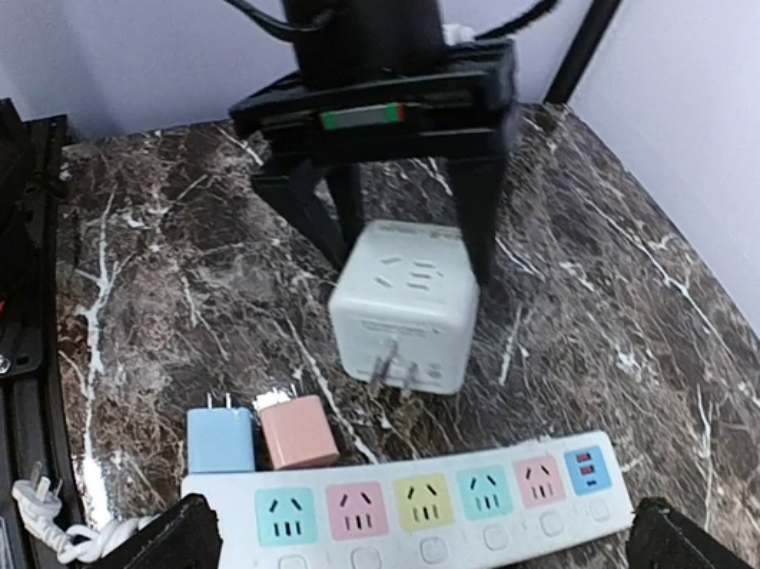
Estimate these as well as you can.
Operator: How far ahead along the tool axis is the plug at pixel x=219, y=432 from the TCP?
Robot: Approximately 0.144 meters.
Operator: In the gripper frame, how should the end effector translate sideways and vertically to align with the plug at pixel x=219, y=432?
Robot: Go 0.126 meters left and 0.113 meters down.
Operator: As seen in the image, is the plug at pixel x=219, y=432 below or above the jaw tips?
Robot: The plug at pixel x=219, y=432 appears above the jaw tips in the image.
